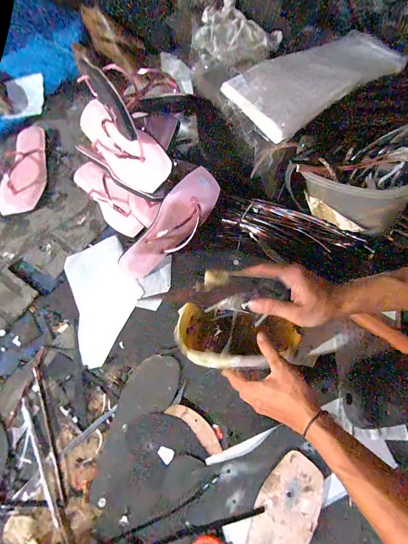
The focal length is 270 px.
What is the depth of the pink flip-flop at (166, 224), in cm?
54.1
